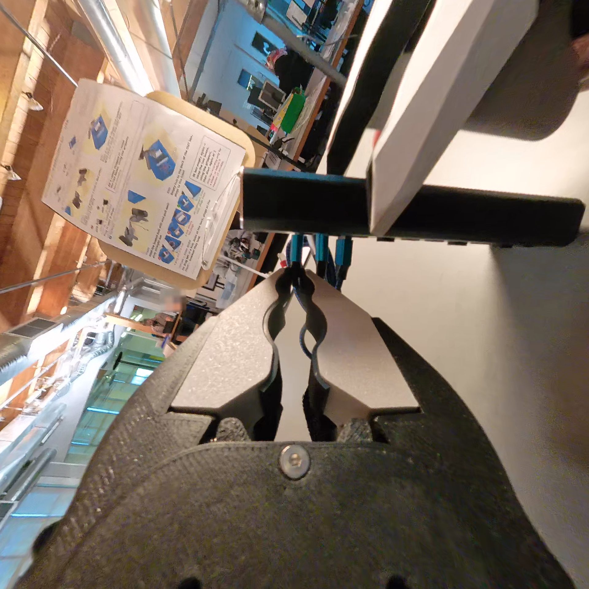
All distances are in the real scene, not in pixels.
A straight line from point (532, 414) to point (170, 16) would be 7.28 m long.
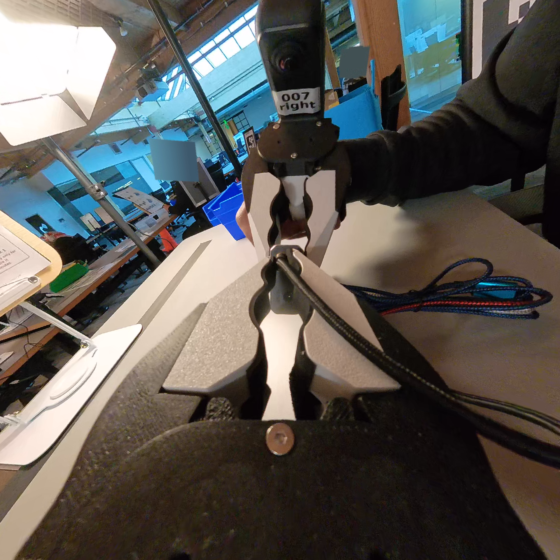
A straight line from point (69, 290) to point (220, 199) would be 1.79 m long.
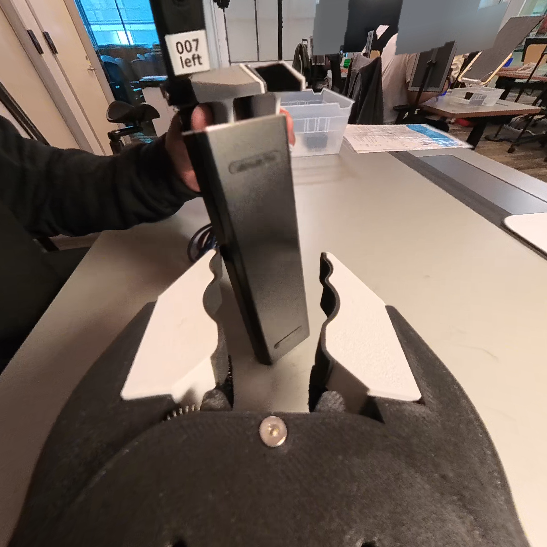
A straight line from point (421, 332) to point (271, 330) would be 0.15 m long.
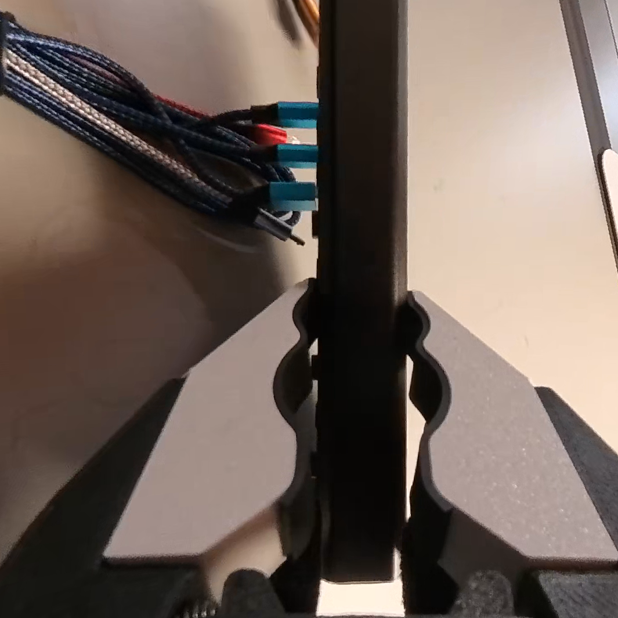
A straight line from point (199, 223) to point (328, 17) would be 0.08 m long.
